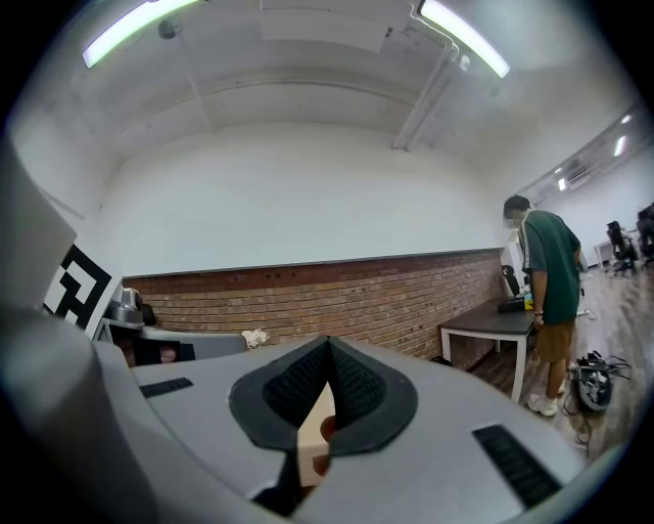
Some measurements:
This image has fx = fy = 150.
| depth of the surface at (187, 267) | 36 inches. |
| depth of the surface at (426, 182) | 60 inches. |
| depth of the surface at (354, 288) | 48 inches. |
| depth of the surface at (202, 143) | 46 inches. |
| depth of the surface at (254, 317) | 41 inches. |
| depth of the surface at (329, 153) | 54 inches. |
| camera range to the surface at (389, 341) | 45 inches. |
